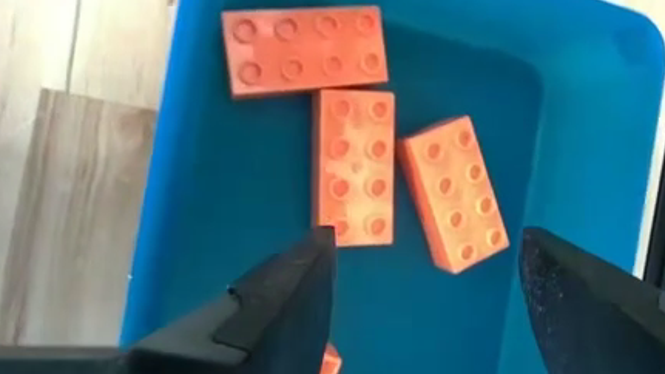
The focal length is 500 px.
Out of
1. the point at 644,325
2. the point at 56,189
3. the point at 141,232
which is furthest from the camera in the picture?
the point at 56,189

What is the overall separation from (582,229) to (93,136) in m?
0.22

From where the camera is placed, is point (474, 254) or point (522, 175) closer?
point (474, 254)

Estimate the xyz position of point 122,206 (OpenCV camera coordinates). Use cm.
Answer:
(-8.3, 0.7, 21.1)

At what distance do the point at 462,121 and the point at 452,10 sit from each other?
4.9cm

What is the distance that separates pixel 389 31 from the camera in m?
0.23

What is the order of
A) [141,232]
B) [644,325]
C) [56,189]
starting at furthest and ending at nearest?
[56,189] > [141,232] > [644,325]

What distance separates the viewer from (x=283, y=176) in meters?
0.22

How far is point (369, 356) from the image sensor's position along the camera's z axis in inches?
9.44

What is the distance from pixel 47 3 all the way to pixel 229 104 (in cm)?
7.5

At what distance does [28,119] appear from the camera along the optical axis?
7.91 inches

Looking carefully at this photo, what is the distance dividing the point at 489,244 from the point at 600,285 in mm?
151

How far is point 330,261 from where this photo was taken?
0.313 feet

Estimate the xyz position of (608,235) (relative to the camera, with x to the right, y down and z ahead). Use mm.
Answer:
(125, 22, 214)

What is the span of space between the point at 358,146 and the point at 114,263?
109 millimetres

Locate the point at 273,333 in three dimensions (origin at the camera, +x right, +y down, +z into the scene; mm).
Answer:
(-7, 19, 66)

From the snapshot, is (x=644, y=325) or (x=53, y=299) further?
(x=53, y=299)

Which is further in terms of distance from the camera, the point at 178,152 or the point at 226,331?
the point at 178,152

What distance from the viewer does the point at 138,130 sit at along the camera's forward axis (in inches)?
8.27

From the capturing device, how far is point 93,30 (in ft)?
0.67

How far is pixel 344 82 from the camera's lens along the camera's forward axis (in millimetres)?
204

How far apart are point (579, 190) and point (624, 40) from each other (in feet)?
0.24

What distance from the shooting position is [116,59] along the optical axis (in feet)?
0.68
